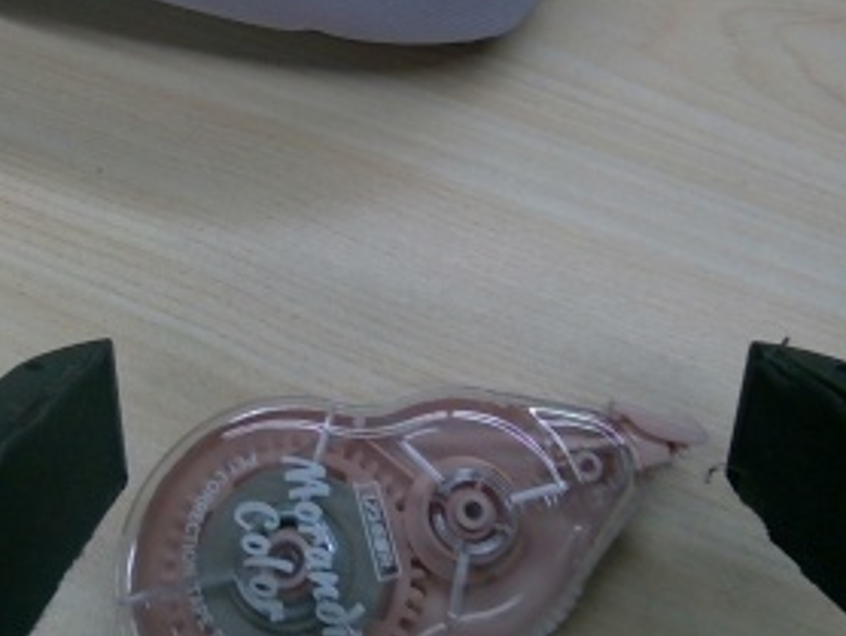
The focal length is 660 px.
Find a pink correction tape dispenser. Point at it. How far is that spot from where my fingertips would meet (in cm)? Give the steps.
Where the fingertips would meet: pixel (416, 357), depth ≈ 11.2 cm
Pink correction tape dispenser: pixel (366, 543), depth ≈ 10.0 cm
Forward = object depth - fingertip depth = 10.0 - 11.2 = -1.2 cm
Right of the fingertips ≈ -0.8 cm
Down from the fingertips ≈ 2.7 cm
Distance = sqrt(forward^2 + right^2 + down^2) = sqrt((-1.2)^2 + (-0.8)^2 + 2.7^2) = 3.1 cm
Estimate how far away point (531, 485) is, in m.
0.106
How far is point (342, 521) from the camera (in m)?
0.101
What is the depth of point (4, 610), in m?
0.062
